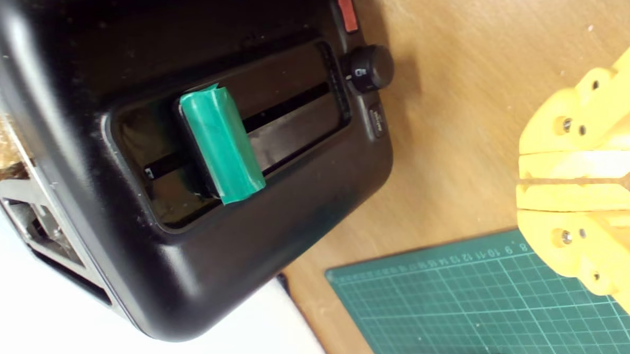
1. Say the depth of the point at [284, 297].
674 millimetres
2. The point at [486, 144] — depth?
346 millimetres
3. How far away does the point at [176, 192] sit from the point where this was shot?
218 millimetres
4. farther from camera: the point at [9, 70] than the point at [594, 344]? Answer yes or no.
no
5. Pick the nearer of the point at [409, 95] and the point at [103, 206].
the point at [103, 206]
6. If you measured straight from the point at [103, 206] to the point at [284, 297] with a ruler, what would you get?
517 millimetres
